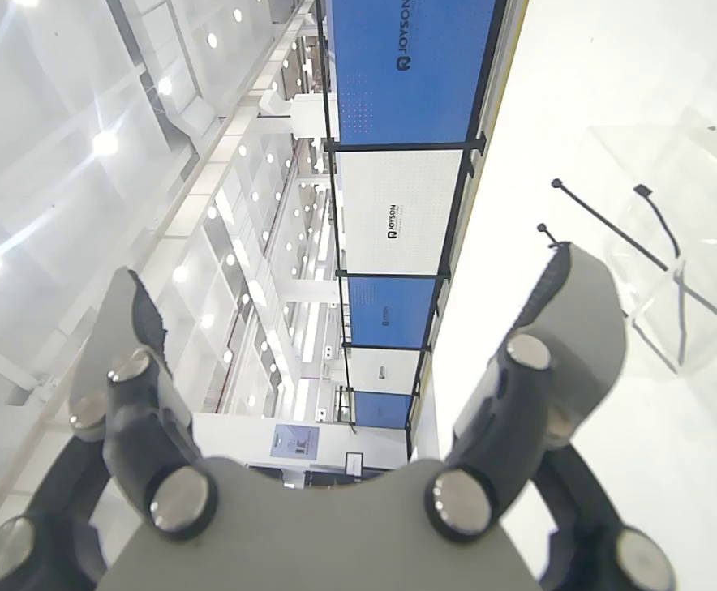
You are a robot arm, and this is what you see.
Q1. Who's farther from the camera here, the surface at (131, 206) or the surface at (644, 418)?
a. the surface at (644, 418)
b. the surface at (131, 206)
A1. b

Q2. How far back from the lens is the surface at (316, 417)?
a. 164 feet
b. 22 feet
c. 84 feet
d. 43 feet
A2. b

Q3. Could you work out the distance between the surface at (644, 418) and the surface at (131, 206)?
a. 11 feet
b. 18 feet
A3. b

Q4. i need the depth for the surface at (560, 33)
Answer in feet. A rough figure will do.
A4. 1 foot

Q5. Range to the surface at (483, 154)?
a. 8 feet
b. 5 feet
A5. a

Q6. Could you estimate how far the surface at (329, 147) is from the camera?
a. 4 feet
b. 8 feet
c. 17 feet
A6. b

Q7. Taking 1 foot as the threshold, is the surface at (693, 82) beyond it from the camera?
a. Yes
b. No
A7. b

